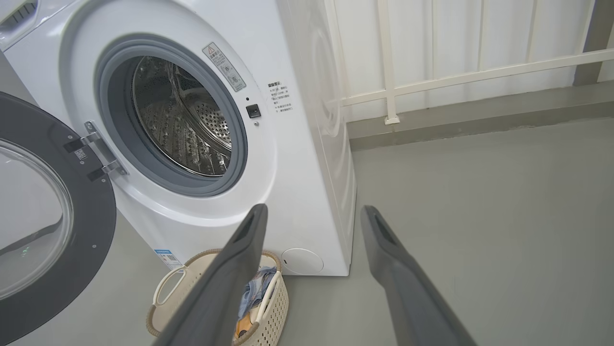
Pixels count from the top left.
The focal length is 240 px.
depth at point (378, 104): 1162 millimetres
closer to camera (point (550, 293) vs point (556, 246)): point (550, 293)
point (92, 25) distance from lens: 377 millimetres
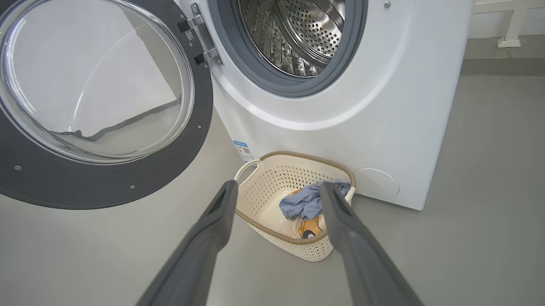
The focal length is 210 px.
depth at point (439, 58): 261 millimetres
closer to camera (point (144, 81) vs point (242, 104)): point (144, 81)
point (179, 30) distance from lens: 430 millimetres
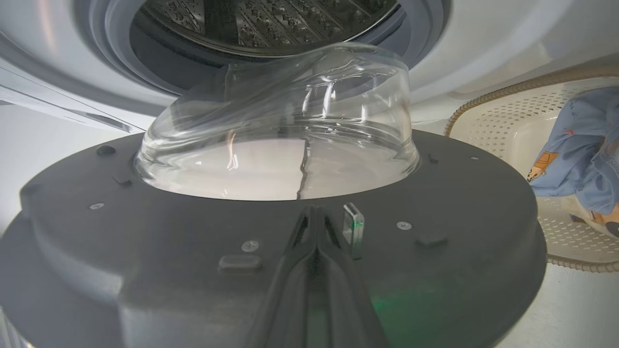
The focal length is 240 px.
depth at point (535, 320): 429 millimetres
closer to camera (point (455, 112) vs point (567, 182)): point (567, 182)
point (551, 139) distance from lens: 333 millimetres
